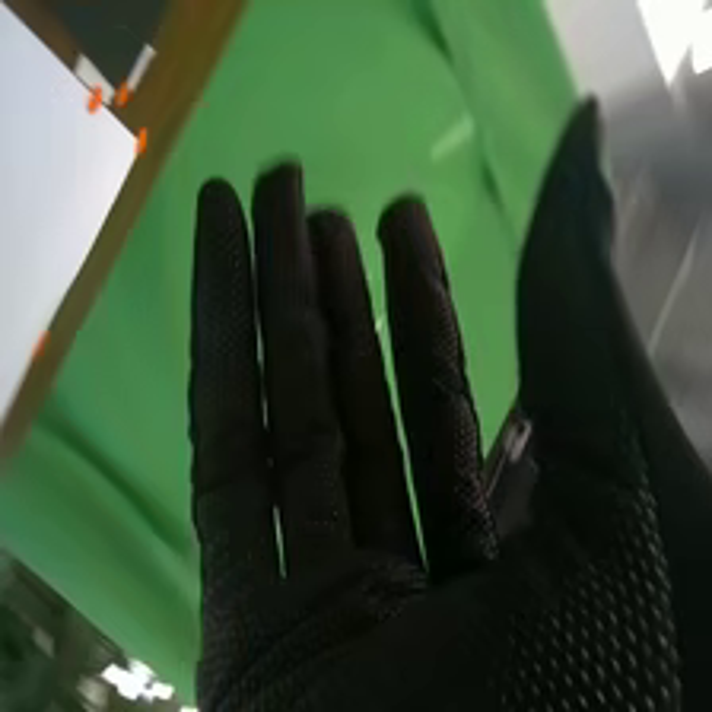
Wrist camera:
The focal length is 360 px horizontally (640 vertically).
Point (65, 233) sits 0.288m from the camera.
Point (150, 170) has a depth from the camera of 0.374m.
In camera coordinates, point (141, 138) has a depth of 0.328m.
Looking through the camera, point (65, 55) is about 0.208m away.
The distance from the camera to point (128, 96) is 0.281m.
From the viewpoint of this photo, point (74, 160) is 0.256m away.
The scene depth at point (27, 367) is 0.327m.
